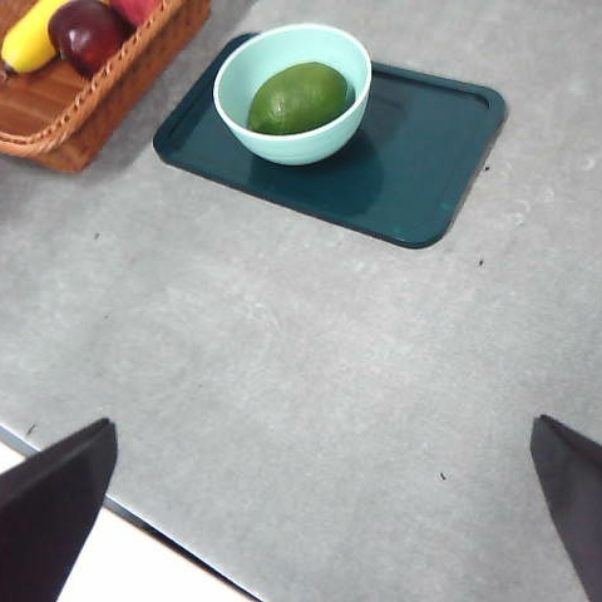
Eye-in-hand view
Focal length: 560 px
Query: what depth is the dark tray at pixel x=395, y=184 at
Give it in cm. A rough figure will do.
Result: approximately 44cm
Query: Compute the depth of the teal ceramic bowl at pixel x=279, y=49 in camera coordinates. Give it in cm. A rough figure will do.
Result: approximately 46cm
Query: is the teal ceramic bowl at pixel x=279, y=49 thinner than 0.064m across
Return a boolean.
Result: false
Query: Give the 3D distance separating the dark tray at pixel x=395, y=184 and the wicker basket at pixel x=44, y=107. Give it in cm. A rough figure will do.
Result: approximately 34cm
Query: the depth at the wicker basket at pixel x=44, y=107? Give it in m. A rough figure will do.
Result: approximately 0.53m
